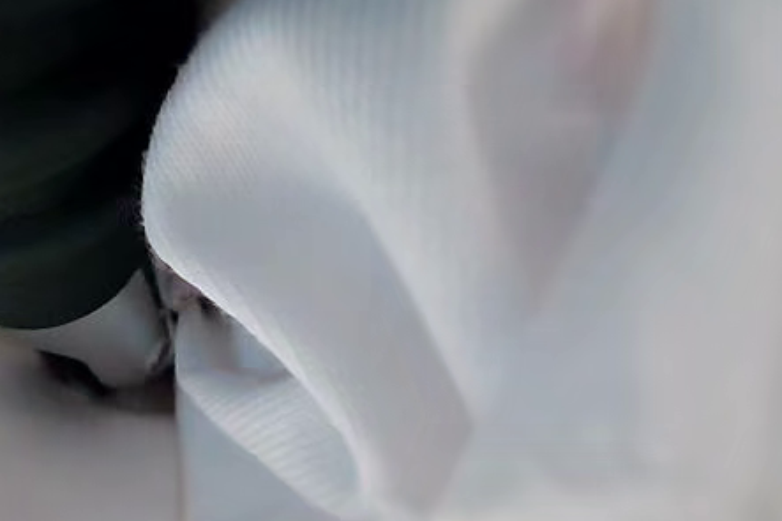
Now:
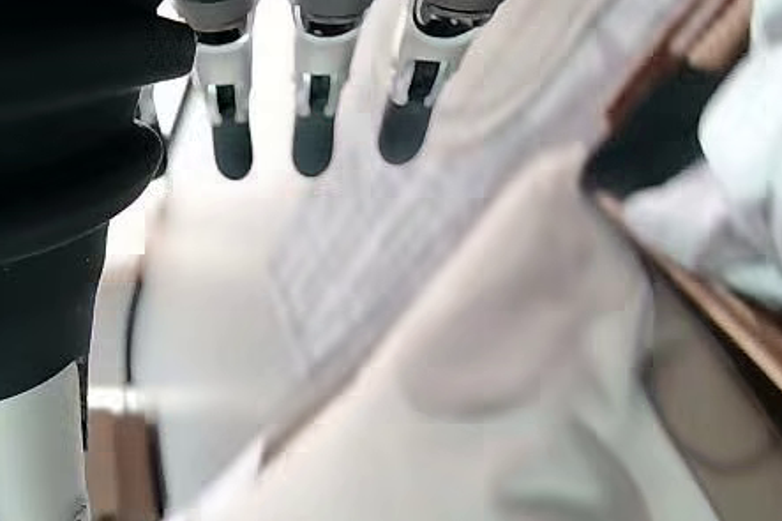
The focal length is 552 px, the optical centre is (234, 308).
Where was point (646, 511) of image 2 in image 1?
out of view
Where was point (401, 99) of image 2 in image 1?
moved
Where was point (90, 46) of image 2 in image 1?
on the gripper
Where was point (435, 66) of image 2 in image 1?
moved
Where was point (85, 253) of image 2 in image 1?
on the gripper
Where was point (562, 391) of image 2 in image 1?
out of view
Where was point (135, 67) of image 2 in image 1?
on the gripper
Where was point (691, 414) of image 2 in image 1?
out of view
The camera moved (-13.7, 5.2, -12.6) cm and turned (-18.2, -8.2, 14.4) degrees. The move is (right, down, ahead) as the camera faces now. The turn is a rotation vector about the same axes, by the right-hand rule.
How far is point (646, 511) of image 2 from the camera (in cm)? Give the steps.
In image 1: out of view, so can't triangulate
Estimated depth ~ 39.3 cm
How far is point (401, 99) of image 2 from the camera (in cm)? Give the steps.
In image 1: it moved, so can't triangulate
Estimated depth ~ 14.2 cm
